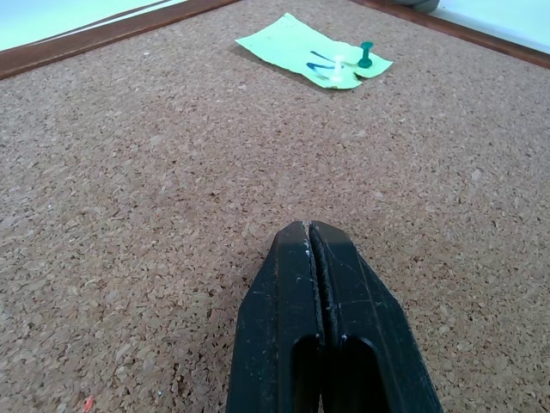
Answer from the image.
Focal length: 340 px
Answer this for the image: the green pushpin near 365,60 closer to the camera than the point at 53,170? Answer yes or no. no
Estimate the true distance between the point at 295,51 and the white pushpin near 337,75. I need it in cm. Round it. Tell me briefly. Close to 3 cm.
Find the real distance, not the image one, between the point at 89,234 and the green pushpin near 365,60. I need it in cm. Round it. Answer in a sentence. I'd say 17 cm.
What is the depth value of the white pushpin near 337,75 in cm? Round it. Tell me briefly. Roughly 18 cm.
